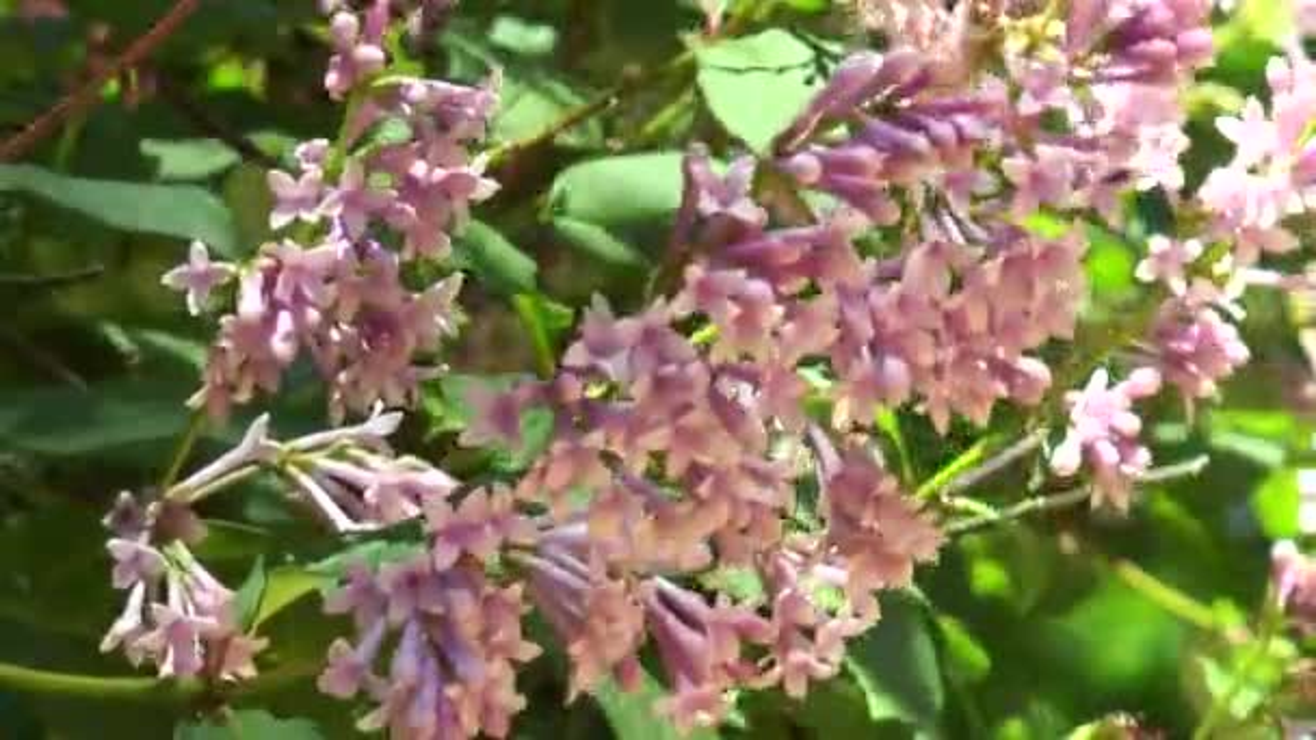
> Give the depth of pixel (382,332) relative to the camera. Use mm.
about 559 mm
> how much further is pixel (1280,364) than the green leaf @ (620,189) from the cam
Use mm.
about 148 mm
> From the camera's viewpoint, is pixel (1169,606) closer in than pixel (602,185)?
no
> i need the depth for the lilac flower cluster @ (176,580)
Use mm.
about 563 mm
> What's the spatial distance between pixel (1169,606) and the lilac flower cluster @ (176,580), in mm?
about 248 mm
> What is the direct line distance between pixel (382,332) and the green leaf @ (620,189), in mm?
about 85 mm
